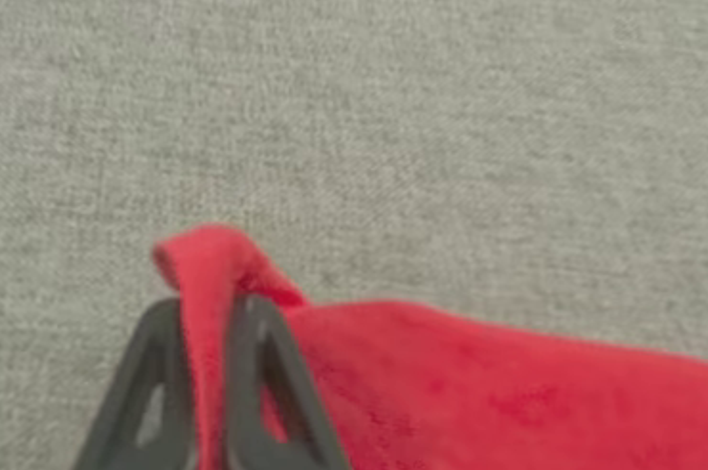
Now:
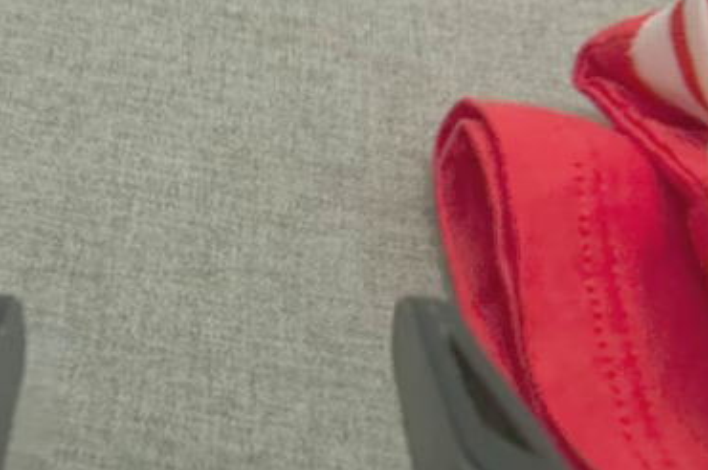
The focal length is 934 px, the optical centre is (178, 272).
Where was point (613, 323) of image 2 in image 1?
moved
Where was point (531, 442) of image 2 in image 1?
on the gripper
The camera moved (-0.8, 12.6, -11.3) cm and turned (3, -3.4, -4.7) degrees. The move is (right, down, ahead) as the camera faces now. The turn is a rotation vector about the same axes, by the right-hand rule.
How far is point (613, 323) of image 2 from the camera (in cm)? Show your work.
In image 1: it moved, so can't triangulate
Depth: about 14.1 cm
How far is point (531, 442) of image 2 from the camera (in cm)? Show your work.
In image 1: it moves with the camera, so can't triangulate
Depth: about 8.1 cm
